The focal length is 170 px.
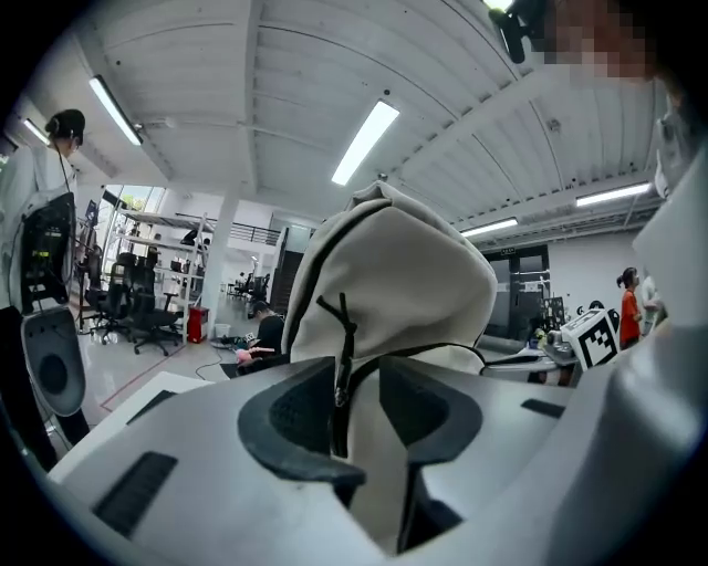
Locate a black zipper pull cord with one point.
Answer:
(346, 344)

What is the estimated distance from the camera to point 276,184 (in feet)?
8.91

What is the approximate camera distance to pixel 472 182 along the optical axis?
6.577ft

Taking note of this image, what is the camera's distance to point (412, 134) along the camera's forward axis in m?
1.48

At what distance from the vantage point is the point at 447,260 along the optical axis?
147mm

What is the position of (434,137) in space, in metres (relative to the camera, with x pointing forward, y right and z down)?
(1.451, 0.886, -1.585)

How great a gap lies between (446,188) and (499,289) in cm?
324.3

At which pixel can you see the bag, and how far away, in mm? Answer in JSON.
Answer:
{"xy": [409, 278], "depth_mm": 141}

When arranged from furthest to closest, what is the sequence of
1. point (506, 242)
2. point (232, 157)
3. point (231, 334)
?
point (506, 242)
point (231, 334)
point (232, 157)

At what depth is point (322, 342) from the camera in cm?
13.1

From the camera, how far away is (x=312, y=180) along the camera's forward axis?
8.542 ft

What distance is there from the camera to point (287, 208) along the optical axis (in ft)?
9.85

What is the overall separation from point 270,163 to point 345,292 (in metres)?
3.04

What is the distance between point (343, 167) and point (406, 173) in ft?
2.88

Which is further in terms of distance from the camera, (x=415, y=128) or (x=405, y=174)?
(x=405, y=174)

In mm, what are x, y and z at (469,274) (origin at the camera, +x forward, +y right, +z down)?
(164, 126, -4)

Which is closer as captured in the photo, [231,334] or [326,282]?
[326,282]

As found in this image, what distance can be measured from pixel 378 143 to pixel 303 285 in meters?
2.29

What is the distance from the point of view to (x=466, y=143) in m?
1.39
